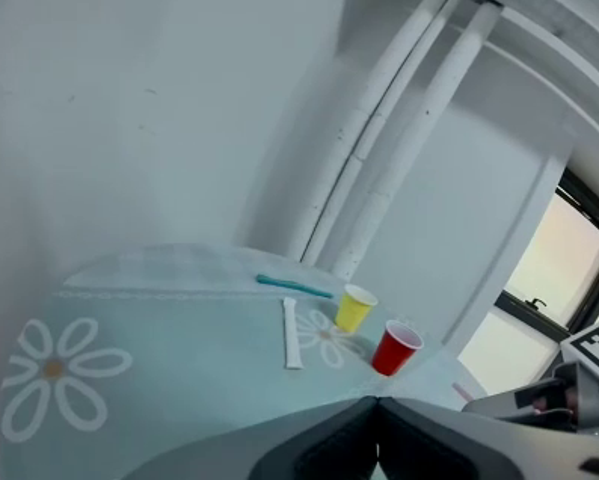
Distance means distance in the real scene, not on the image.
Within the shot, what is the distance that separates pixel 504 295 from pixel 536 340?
454 mm

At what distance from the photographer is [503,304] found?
902 mm

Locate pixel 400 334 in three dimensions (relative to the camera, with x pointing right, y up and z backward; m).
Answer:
(0.166, -0.158, -0.333)

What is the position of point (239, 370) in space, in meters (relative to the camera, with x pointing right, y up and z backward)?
(-0.078, -0.147, -0.246)

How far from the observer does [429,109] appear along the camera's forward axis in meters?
0.609

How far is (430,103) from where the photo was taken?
608 millimetres

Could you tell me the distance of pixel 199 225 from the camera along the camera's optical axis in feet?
2.561

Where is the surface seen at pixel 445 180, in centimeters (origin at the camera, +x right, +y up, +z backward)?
(55.4, 26.3, -78.1)

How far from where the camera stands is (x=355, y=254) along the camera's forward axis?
71.7cm

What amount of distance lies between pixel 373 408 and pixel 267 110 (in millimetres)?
906

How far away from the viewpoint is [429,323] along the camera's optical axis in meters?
0.830

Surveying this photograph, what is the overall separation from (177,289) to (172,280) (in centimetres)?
2.6

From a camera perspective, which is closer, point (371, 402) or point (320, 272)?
point (371, 402)

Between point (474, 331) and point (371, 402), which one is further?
point (474, 331)

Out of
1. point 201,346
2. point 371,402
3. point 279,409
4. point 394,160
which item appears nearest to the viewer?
point 371,402

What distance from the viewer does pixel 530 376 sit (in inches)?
32.23

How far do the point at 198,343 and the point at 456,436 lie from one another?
0.957ft

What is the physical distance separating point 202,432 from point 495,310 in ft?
4.691

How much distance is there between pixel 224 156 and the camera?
0.741 meters

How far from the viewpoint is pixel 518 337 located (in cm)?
86.7

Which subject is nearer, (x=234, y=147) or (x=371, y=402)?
(x=371, y=402)

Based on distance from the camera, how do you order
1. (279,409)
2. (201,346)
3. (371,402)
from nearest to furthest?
(371,402)
(279,409)
(201,346)

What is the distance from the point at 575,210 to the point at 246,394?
178.7 cm
